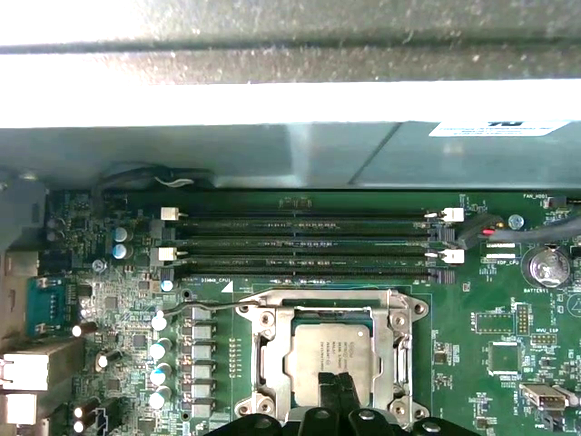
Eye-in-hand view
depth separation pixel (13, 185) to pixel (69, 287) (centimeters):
5.3
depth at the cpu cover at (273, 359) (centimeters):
18.5
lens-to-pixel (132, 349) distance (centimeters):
19.7
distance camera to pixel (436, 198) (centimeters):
19.3
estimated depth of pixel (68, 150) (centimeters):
12.5
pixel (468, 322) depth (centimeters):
19.0
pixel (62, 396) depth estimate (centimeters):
18.8
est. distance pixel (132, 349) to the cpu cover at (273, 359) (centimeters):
7.9
